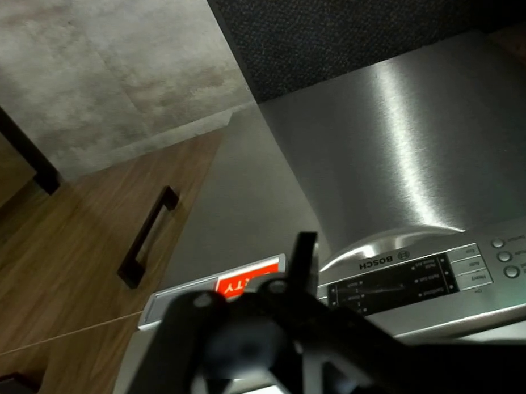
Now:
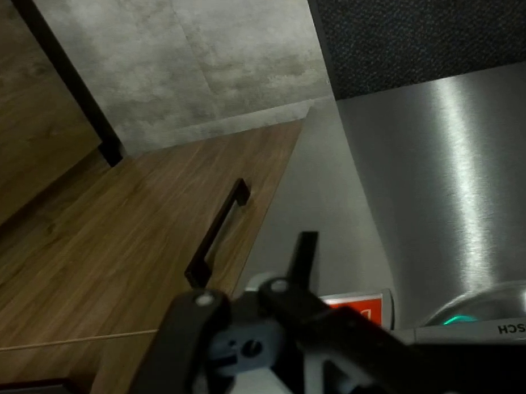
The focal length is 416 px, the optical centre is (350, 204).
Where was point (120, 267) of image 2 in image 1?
[62, 281]
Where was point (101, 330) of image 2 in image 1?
[49, 334]
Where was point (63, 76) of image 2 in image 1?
out of view
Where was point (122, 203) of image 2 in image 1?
[62, 225]
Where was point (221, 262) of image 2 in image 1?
[154, 259]
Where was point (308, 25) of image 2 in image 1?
[220, 38]
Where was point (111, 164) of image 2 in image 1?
[49, 193]
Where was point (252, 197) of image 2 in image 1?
[180, 200]
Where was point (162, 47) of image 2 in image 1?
[83, 75]
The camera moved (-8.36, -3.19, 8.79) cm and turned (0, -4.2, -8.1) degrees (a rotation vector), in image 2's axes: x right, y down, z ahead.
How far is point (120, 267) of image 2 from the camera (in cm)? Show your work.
Match in image 1: (62, 281)
Lens distortion: small
With the camera's turn undone = (62, 281) rotated by (0, 4.2, 8.1) degrees = (97, 240)
Parallax in y = 240 - 267 = -27 px
Pixels from centre = 240 - 204 = 36 px
Depth = (focal length * move down - pixels from centre * move ahead) / parallax = (416 * (-3.19) - 36 * 8.79) / (-27) = (-1327.04 - 316.44) / (-27) = -1643.48 / (-27) = 60.9 cm
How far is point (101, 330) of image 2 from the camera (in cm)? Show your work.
Match in image 1: (49, 334)
Lens distortion: small
With the camera's turn undone = (49, 334) rotated by (0, 4.2, 8.1) degrees = (79, 288)
Parallax in y = 288 - 330 = -42 px
Pixels from centre = 288 - 204 = 84 px
Depth = (focal length * move down - pixels from centre * move ahead) / parallax = (416 * (-3.19) - 84 * 8.79) / (-42) = (-1327.04 - 738.36) / (-42) = -2065.4 / (-42) = 49.2 cm
